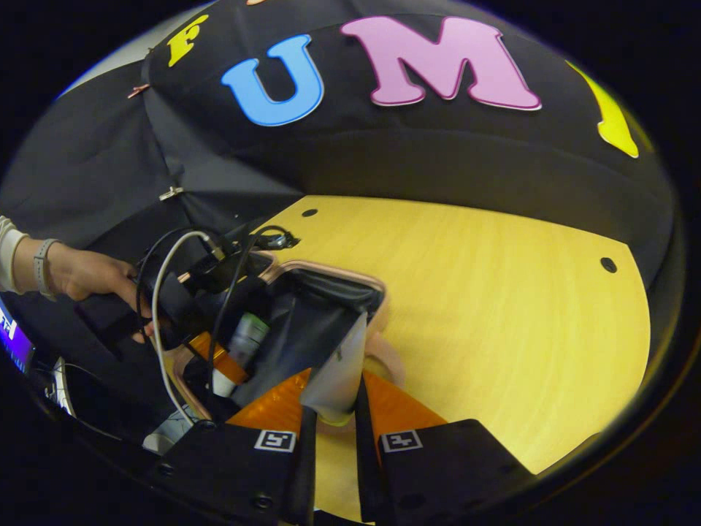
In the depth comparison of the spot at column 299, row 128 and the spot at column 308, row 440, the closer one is the spot at column 308, row 440.
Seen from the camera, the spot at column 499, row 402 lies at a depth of 8.0 inches.
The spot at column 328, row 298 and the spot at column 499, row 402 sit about 13.2 inches from each other.
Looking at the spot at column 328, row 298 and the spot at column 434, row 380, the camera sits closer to the spot at column 434, row 380.
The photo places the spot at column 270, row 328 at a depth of 15.6 inches.
